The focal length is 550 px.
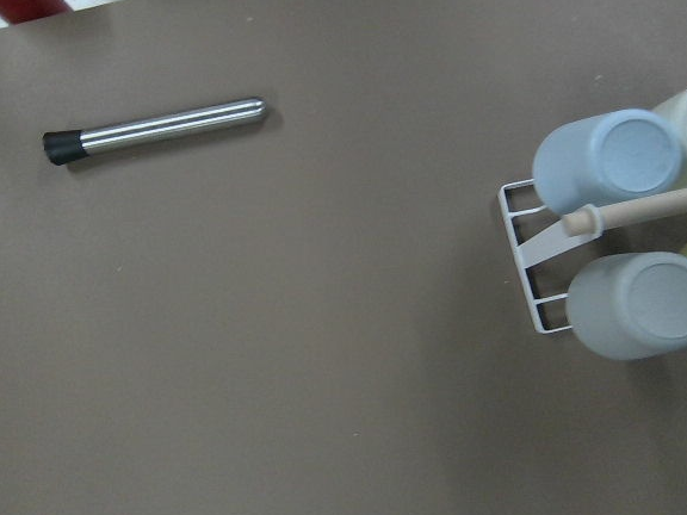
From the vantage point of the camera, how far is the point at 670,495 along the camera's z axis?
41.1 centimetres

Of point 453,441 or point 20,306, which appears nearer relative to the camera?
point 453,441

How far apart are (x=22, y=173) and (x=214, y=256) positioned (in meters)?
0.18

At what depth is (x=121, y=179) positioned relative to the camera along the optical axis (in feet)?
1.49

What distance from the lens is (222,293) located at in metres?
0.44

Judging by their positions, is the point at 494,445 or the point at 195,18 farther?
the point at 195,18

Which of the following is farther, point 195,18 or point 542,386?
point 195,18

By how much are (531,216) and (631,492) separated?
0.22 m

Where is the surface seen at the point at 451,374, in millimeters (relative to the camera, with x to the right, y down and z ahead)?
(83, 91, 427)

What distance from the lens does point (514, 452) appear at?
0.42 metres

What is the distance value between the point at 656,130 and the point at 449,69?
177mm

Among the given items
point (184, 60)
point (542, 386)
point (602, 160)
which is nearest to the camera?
point (602, 160)

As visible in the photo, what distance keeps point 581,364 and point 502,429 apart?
78 mm

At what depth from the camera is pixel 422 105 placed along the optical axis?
439mm

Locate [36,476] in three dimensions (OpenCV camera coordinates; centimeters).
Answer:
(-25.1, 17.9, 44.8)

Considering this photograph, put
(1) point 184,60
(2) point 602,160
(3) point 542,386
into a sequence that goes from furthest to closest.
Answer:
(1) point 184,60
(3) point 542,386
(2) point 602,160

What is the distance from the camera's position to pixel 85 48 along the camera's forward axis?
1.517 ft

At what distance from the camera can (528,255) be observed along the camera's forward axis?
15.94 inches

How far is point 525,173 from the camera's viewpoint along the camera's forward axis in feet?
1.42

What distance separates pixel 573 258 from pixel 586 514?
194 millimetres

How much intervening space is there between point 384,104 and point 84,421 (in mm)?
352

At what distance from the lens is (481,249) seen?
43.1cm

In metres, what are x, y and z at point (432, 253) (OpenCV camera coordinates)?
(0.069, -0.003, 0.433)
